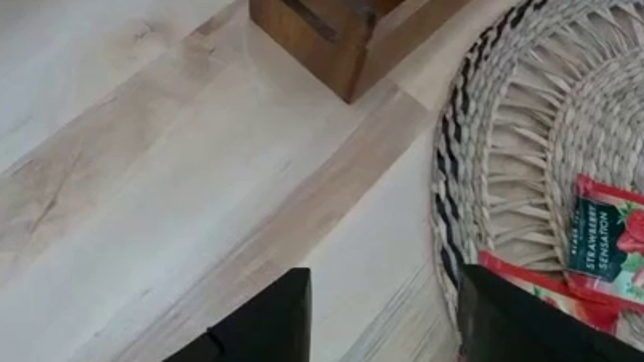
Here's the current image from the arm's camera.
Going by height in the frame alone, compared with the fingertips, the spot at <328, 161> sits higher.
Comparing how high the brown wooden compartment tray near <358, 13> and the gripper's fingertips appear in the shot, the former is higher.
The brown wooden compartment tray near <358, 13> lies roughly 16 cm from the fingertips.
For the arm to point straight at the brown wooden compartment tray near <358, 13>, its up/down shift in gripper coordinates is 6 cm up.
